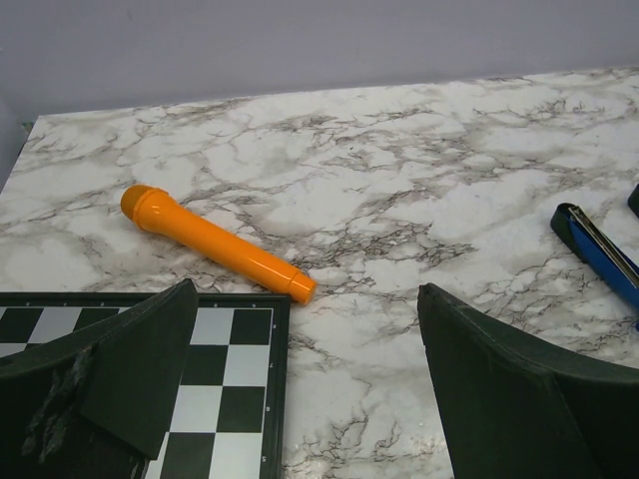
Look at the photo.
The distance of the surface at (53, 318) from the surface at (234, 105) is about 0.379 m.
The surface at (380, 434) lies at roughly 0.315 m from the camera.
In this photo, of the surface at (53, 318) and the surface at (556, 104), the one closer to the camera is the surface at (53, 318).
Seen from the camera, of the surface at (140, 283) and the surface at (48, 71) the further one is the surface at (48, 71).
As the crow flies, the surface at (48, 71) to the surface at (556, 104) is 0.741 m.
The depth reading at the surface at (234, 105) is 0.587 m.
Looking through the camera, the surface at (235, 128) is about 0.555 m away.
